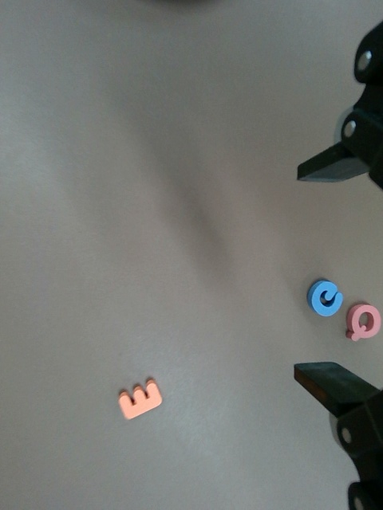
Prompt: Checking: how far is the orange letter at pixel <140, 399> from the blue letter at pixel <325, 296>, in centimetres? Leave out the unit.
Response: 18.8

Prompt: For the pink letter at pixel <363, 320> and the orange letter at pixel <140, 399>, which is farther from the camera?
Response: pink letter

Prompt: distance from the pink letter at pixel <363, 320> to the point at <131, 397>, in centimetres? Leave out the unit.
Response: 23.0

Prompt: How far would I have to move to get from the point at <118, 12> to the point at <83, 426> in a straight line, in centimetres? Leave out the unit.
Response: 34.9

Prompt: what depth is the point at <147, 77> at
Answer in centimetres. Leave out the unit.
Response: 26.7

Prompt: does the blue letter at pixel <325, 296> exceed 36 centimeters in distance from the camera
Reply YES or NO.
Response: NO.

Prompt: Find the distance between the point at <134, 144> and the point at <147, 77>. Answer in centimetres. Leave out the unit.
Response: 6.1

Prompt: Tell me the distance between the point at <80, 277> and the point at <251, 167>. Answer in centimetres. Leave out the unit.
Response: 17.7

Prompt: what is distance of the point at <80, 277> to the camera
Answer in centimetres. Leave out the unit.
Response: 25.1

